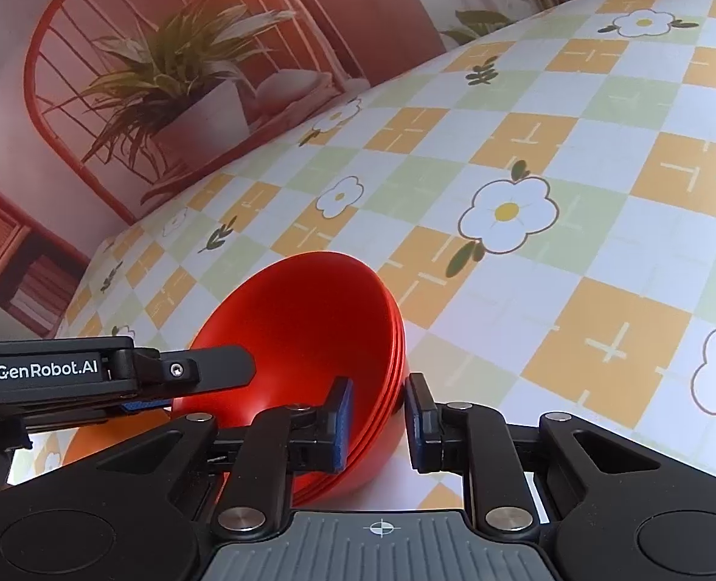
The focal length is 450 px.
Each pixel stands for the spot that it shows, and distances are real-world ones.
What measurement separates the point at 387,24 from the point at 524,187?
0.383m

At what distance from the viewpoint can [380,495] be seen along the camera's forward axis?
187 millimetres

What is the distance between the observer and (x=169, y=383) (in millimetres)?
163

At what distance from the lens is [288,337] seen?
7.92 inches

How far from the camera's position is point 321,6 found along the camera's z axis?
478 mm

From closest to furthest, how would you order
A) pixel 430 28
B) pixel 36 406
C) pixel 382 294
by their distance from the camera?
pixel 36 406 → pixel 382 294 → pixel 430 28

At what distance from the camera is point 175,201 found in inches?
21.51

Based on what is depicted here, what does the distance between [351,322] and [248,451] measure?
105 millimetres

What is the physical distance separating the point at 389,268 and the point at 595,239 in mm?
118

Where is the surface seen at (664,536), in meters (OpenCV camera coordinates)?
(0.042, 0.035, 0.045)

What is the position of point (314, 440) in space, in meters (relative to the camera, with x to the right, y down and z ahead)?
(-0.009, 0.031, 0.092)

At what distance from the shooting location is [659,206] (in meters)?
0.187

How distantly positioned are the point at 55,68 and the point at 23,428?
1.739 ft

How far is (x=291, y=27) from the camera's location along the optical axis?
495 mm

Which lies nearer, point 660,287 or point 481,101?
point 660,287

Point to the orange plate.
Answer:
(90, 442)

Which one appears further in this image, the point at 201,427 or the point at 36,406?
the point at 36,406

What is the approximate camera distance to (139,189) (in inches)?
24.80
